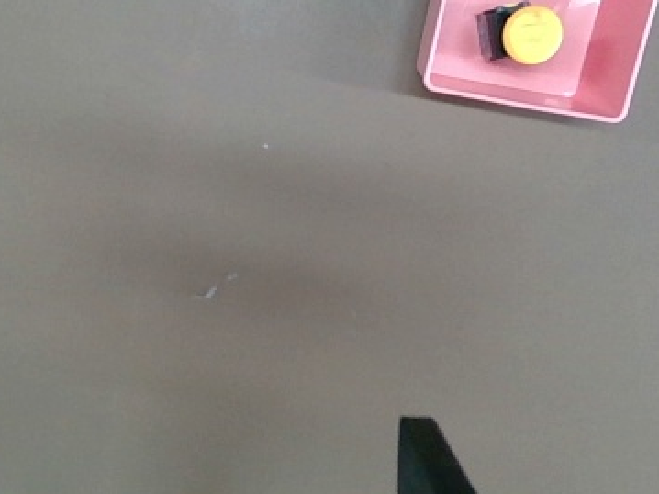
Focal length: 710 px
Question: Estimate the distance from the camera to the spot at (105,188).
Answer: around 564 mm

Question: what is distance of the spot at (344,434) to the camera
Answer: around 650 mm

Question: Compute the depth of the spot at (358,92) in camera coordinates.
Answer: around 558 mm

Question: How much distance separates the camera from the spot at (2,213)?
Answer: around 563 mm

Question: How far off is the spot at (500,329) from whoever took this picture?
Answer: around 630 mm

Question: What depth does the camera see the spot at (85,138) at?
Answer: around 550 mm

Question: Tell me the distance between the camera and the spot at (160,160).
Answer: around 561 mm

